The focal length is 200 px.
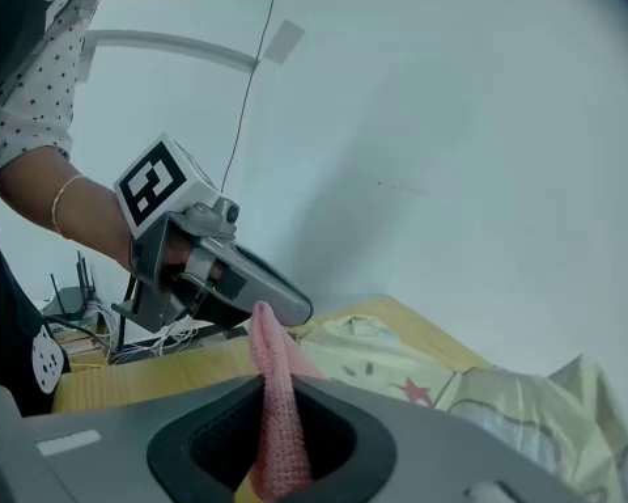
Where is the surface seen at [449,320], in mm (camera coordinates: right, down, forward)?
(299, 138, 383)

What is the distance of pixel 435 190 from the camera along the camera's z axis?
406 millimetres

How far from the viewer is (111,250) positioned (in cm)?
12.2

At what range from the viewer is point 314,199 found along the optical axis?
2.121ft

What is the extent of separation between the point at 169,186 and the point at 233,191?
2.776 ft

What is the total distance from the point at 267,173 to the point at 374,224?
1.745 feet

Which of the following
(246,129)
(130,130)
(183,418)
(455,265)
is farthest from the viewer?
(246,129)

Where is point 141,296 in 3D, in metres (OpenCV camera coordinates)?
(-0.154, 0.037, 0.133)

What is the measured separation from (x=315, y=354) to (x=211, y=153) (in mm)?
897

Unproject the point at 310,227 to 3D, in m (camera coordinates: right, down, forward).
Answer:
(-0.010, -0.081, 0.662)

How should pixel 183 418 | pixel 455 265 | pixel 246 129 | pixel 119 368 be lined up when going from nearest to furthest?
pixel 183 418 → pixel 119 368 → pixel 455 265 → pixel 246 129

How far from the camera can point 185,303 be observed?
14.9 centimetres

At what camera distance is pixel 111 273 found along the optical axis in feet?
1.98

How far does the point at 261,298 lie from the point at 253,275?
19mm

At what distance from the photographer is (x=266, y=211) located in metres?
0.84

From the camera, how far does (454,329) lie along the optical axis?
37.3 centimetres

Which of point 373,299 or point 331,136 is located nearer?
point 373,299

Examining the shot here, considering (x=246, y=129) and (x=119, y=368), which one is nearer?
(x=119, y=368)

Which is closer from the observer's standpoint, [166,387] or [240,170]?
[166,387]

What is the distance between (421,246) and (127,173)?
19.97 inches

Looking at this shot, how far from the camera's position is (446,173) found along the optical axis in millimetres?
385

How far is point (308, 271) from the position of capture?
680 mm

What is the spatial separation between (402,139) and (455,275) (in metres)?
0.33
